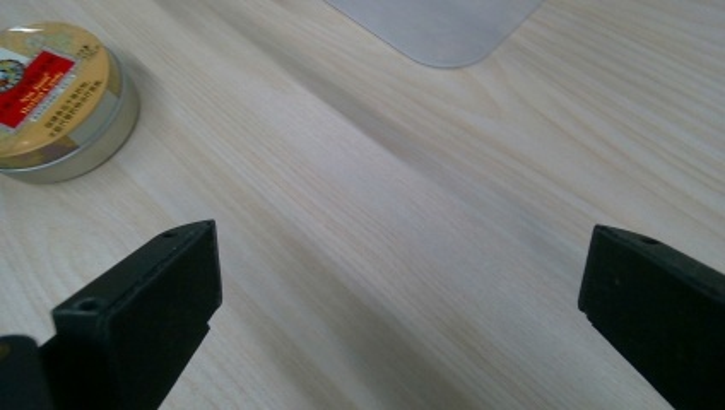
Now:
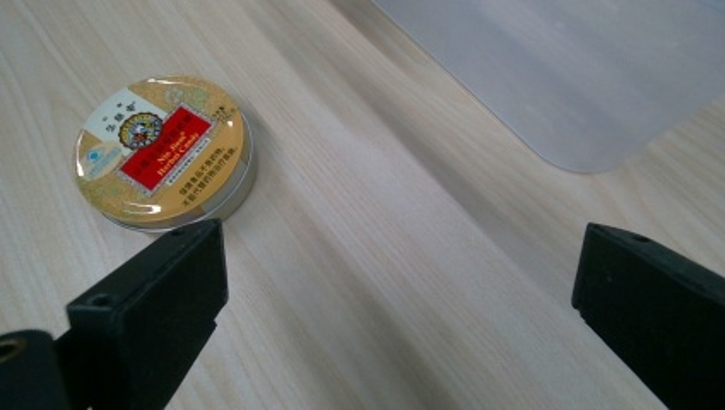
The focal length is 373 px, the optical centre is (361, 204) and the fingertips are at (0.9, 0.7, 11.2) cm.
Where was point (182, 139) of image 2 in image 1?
[46, 79]
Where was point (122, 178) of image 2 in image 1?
out of view
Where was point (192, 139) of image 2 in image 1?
[56, 77]
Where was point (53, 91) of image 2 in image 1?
out of view
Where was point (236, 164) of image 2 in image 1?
[103, 94]
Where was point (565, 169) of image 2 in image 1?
[436, 67]
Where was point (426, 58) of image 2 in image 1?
out of view
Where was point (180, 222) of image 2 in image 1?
[51, 158]
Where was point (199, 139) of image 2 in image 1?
[63, 76]
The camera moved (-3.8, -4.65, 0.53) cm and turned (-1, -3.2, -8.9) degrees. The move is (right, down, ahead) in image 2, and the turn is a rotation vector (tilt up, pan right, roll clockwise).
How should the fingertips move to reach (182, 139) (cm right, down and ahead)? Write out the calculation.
In image 1: (46, 79)
Lens distortion: small
Corrected for the turn = (46, 79) rotated by (1, 3.2, 8.9) degrees = (100, 33)
Shift in y = 33 - 139 = -106 px
Pixels from centre = 33 - 204 = -171 px
Depth = (focal length × move down - pixels from centre × move ahead) / shift = (373 × (-4.65) - (-171) × 0.53) / (-106) = (-1734.45 - (-90.63)) / (-106) = -1643.82 / (-106) = 15.5 cm
Right of the camera = (x - centre x) × depth / focal length = (182 - 361) × 15.5 / 373 = -7.4 cm
Down from the camera = (y - centre y) × depth / focal length = (139 - 204) × 15.5 / 373 = -2.7 cm
From the fingertips = (right, down, depth) - fingertips = (-7.4, -2.7, 15.5) - (0.9, 0.7, 11.2) = (-8.3, -3.4, 4.3) cm
Between the fingers? no
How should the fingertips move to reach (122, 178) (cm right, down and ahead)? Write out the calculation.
In image 1: out of view, so can't triangulate
Depth by eye ≈ 14.7 cm
Right of the camera = (x - centre x) × depth / focal length = (122 - 361) × 14.7 / 373 = -9.4 cm
Down from the camera = (y - centre y) × depth / focal length = (178 - 204) × 14.7 / 373 = -1.0 cm
From the fingertips = (right, down, depth) - fingertips = (-9.4, -1.0, 14.7) - (0.9, 0.7, 11.2) = (-10.3, -1.7, 3.5) cm
Between the fingers? no
